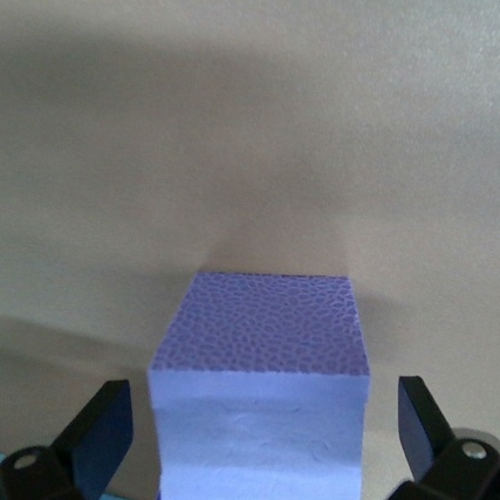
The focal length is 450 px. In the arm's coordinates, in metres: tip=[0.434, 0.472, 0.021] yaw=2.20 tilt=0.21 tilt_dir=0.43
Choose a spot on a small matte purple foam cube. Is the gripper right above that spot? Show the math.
Small matte purple foam cube: pixel (259, 389)
Going straight down, the gripper lands at: (265, 385)
Offset right in the picture: about 0.003 m
Offset up in the picture: about 0.028 m
Picture right, in the arm's axes = (cos(yaw), sin(yaw)) = (cos(2.20), sin(2.20)) = (-0.589, 0.808)
Picture up, in the arm's axes = (-sin(yaw), cos(yaw)) = (-0.808, -0.589)
Move = offset right * picture right + offset up * picture up = 0.003 * (-0.589, 0.808) + 0.028 * (-0.808, -0.589) = (-0.024, -0.014) m
Goal = tip + move = (0.434, 0.472) + (-0.024, -0.014) = (0.410, 0.458) m
Distance to move = sqrt((-0.024)^2 + (-0.014)^2) = 0.028 m
Lined up (within 0.02 m)? 0.028 >= 0.02, so no
